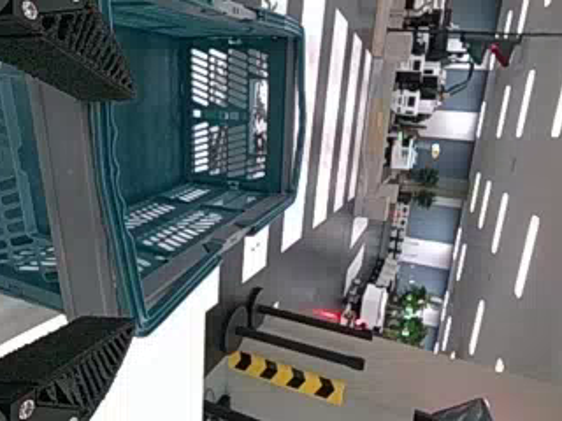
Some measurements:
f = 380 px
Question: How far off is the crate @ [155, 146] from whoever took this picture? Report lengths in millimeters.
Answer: Looks like 442 millimeters.

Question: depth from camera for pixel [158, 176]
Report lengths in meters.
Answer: Around 0.456 meters.

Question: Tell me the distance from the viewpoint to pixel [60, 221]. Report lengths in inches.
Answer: 7.5 inches.

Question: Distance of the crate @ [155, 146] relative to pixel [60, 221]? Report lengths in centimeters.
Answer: Roughly 26.7 centimeters in a straight line.

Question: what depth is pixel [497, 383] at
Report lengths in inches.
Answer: Estimated at 101.6 inches.

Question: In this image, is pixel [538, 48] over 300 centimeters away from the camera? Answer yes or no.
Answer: Yes

